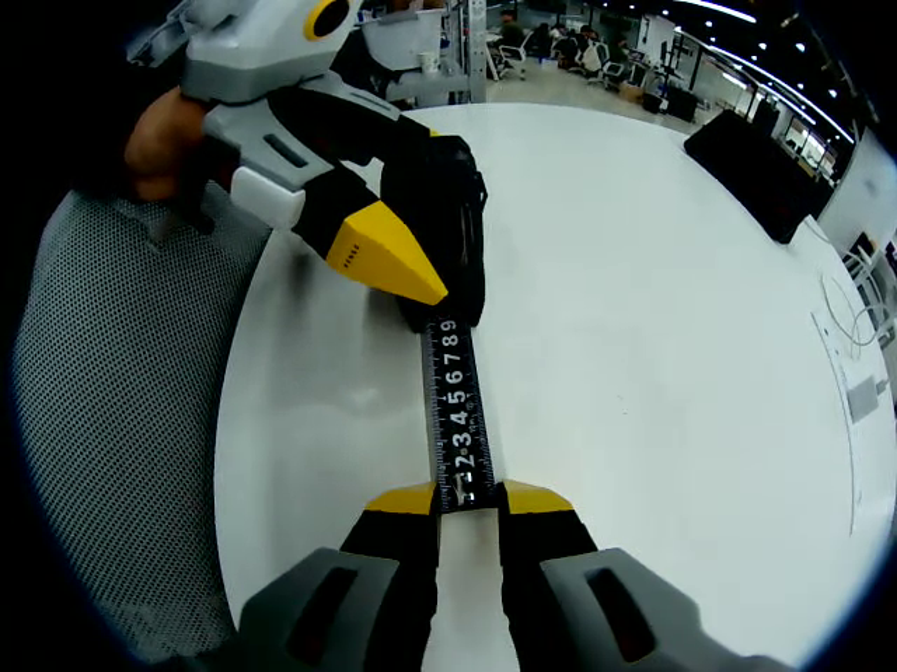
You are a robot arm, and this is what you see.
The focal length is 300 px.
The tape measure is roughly 2.4 cm across.
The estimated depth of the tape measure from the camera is 12.2 cm.
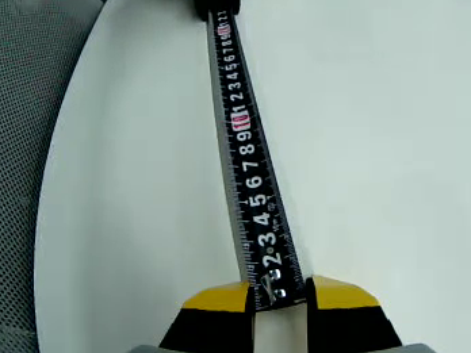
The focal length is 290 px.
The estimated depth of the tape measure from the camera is 12.1 cm.
